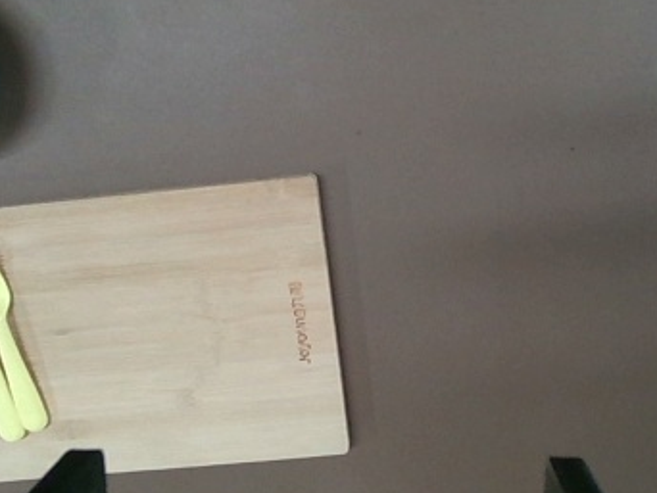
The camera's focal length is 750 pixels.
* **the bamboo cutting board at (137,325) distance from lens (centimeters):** 62.2
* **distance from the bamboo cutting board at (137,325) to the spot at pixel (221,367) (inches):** 3.0
